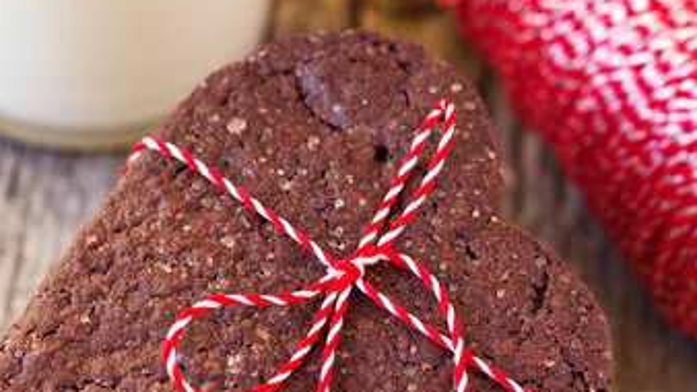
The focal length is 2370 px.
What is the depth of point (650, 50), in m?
0.30
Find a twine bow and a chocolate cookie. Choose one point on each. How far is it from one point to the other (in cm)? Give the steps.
Twine bow: pixel (335, 322), depth: about 26.2 cm
Chocolate cookie: pixel (386, 372), depth: about 26.2 cm
Difference in the image plane: about 0.8 cm
Depth difference = 26.2 - 26.2 = 0.0 cm
Distance = sqrt(difference in the image plane^2 + depth difference^2) = sqrt(0.8^2 + 0.0^2) = 0.8 cm
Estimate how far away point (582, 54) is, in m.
0.30
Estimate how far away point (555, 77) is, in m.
0.31
